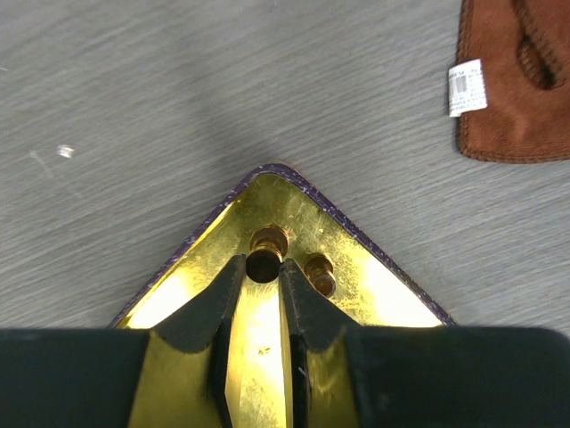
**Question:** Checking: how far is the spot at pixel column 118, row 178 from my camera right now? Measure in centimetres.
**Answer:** Somewhere near 22.0 centimetres.

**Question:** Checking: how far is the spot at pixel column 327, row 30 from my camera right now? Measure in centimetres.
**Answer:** Somewhere near 20.6 centimetres.

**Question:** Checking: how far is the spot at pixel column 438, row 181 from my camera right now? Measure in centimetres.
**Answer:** Somewhere near 21.9 centimetres.

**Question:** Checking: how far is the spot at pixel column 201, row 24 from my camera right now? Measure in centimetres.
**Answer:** Somewhere near 20.5 centimetres.

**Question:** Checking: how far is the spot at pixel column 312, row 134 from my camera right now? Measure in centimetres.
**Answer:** Somewhere near 21.5 centimetres.

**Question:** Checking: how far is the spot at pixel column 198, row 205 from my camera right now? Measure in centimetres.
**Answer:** Somewhere near 22.2 centimetres.

